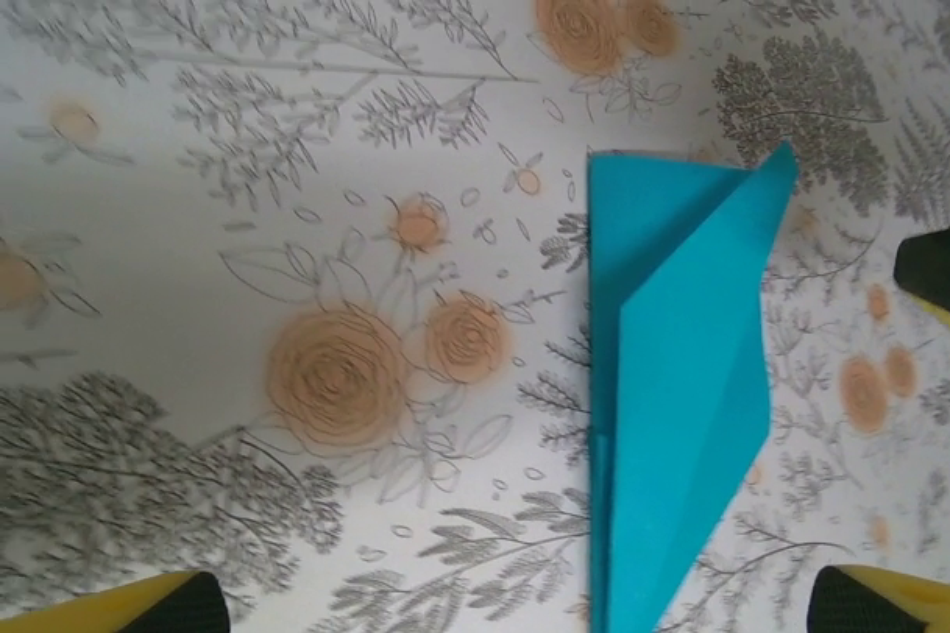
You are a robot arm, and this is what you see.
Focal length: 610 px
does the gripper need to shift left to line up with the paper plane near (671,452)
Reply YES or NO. NO.
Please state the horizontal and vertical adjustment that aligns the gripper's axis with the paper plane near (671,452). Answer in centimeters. Right by 5.7 centimeters / down by 4.7 centimeters.
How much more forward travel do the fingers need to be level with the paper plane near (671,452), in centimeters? 11.2 centimeters.
